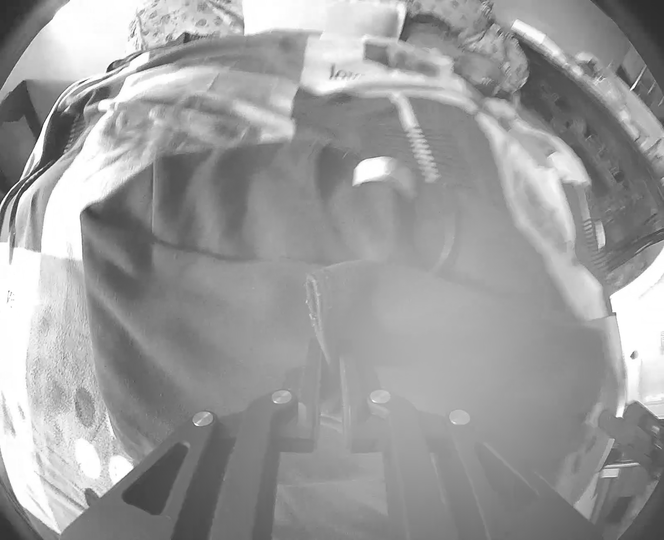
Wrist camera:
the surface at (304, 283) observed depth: 13 centimetres
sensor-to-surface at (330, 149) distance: 17 centimetres
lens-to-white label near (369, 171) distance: 17 centimetres
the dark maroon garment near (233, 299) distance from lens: 12 centimetres
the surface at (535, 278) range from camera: 15 centimetres
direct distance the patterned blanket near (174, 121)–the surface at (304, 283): 20 centimetres
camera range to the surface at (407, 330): 13 centimetres
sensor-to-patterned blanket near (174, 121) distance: 17 centimetres
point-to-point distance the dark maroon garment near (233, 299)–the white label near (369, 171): 12 centimetres
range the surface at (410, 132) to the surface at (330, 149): 13 centimetres
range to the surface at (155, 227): 12 centimetres
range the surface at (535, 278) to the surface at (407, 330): 13 centimetres
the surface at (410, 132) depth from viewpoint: 23 centimetres
